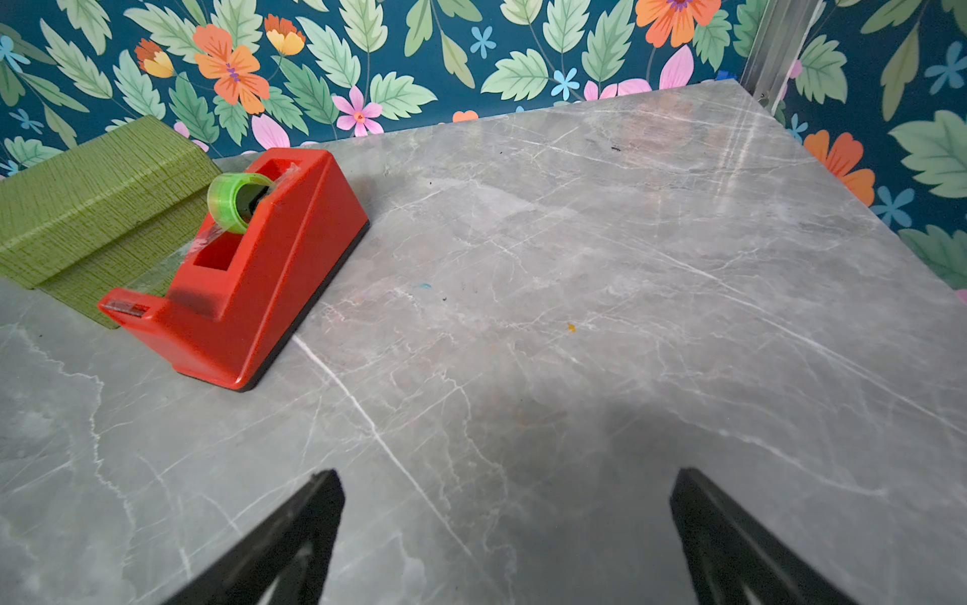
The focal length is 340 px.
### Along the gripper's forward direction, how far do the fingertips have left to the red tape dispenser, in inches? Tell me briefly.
Close to 5.0 inches.

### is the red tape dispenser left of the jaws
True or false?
true

